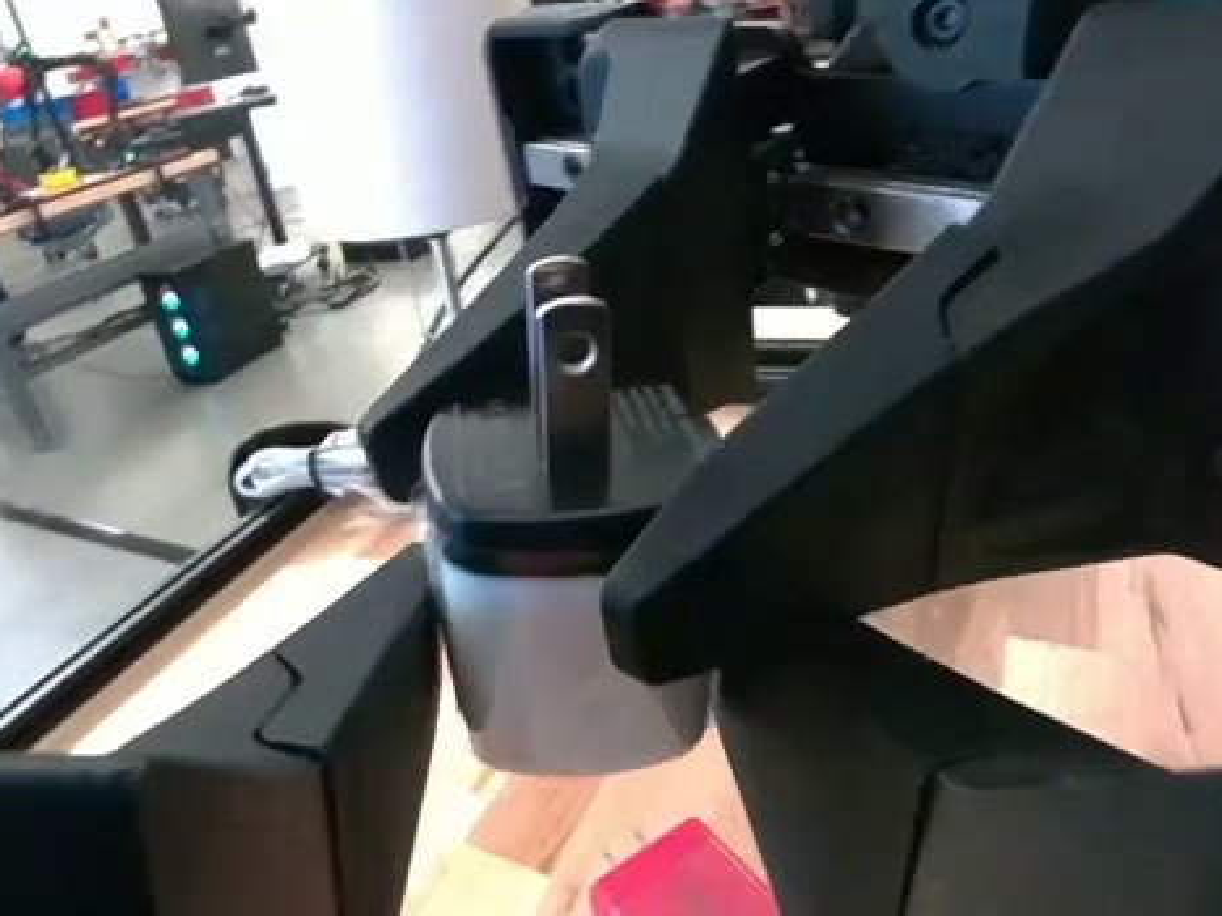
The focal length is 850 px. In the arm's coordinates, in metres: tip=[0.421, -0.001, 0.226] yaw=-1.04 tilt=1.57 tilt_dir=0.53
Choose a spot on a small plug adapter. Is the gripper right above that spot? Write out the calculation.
Small plug adapter: at (558, 660)
Going straight down, the gripper lands at: (578, 599)
Gap right in the image ≈ -0.004 m
Gap up in the image ≈ -0.027 m
Image right, in the arm's axes = (cos(yaw), sin(yaw)) = (cos(-1.04), sin(-1.04)) = (0.506, -0.862)
Image up, in the arm's axes = (-sin(yaw), cos(yaw)) = (0.862, 0.506)
Move = gap right * image right + gap up * image up = -0.004 * (0.506, -0.862) + (-0.027) * (0.862, 0.506) = (-0.025, -0.010) m
Goal = tip + move = (0.421, -0.001) + (-0.025, -0.010) = (0.396, -0.011) m
Length of the move = sqrt((-0.025)^2 + (-0.010)^2) = 0.027 m
Lined up (within 0.02 m)? 0.027 >= 0.02, so no
